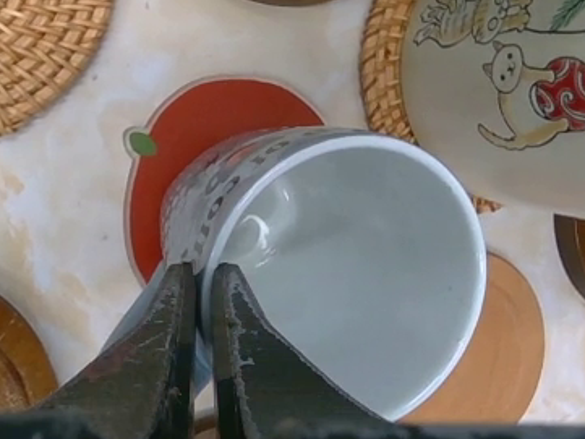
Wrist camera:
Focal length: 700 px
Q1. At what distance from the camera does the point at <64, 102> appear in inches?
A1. 8.4 inches

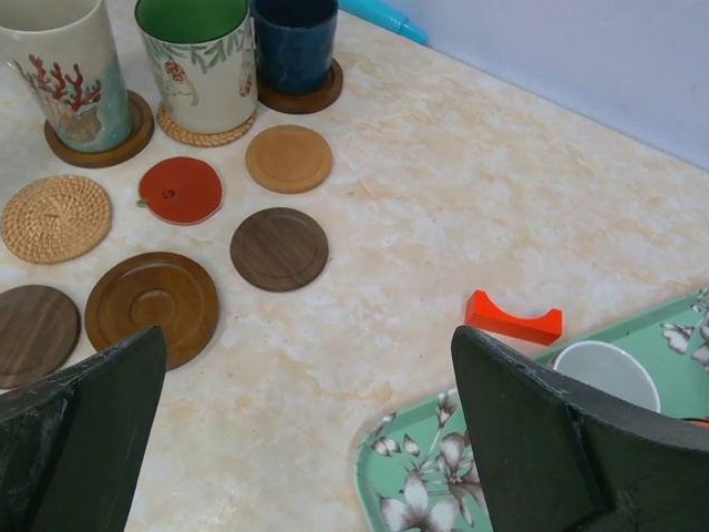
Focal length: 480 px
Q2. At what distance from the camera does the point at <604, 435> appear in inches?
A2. 2.9 inches

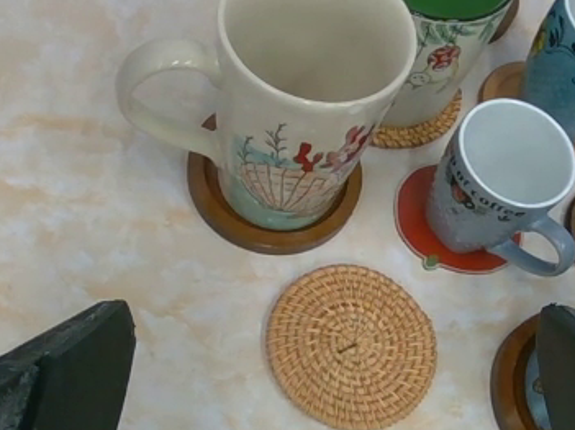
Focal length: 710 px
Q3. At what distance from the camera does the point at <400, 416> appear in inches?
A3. 15.4 inches

